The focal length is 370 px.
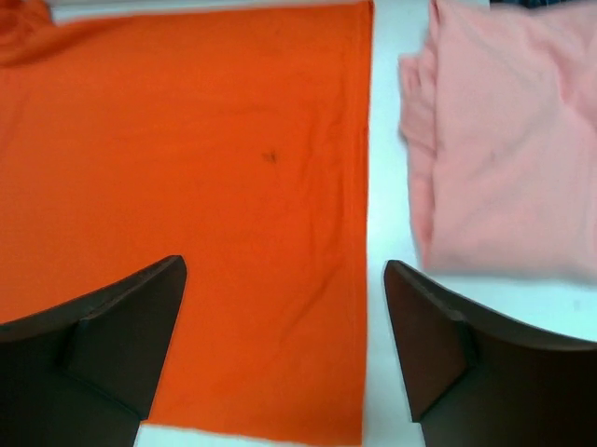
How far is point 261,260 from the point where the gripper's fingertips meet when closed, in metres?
0.21

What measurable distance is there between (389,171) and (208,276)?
203 millimetres

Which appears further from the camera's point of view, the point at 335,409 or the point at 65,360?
the point at 335,409

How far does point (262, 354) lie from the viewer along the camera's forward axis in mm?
338

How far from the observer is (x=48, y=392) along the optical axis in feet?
0.23

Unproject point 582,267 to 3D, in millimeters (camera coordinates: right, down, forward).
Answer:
(227, 31, 288)

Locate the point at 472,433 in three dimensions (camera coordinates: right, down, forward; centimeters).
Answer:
(3.9, 4.6, 8.1)

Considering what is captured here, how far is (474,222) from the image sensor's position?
0.29 meters

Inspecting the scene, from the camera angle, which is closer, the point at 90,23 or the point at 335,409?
the point at 335,409

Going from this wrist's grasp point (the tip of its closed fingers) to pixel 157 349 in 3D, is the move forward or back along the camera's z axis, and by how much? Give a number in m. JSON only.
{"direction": "back", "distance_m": 0.026}

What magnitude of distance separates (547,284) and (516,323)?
0.908 feet

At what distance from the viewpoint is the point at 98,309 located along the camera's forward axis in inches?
3.61

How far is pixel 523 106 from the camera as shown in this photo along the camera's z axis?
304mm

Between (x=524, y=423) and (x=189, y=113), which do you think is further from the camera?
(x=189, y=113)

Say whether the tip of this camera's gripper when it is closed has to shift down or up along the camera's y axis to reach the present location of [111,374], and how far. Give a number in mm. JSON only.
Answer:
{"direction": "down", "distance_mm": 21}

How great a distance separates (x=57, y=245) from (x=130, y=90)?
19.1cm

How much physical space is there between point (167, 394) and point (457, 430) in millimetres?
325

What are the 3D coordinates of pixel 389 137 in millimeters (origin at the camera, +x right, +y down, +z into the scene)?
(88, -90, 356)

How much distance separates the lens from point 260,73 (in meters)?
0.39

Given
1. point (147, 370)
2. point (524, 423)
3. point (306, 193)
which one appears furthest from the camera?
point (306, 193)

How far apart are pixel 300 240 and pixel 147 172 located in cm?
18.4

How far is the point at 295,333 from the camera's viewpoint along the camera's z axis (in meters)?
0.34

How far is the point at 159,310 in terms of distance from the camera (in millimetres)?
126

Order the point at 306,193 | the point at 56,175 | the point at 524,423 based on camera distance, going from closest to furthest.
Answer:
the point at 524,423 < the point at 306,193 < the point at 56,175

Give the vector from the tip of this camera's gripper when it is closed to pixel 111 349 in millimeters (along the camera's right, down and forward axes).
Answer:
(-42, 15, -56)

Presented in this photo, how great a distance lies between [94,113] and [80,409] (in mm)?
422

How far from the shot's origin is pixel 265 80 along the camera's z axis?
15.39 inches
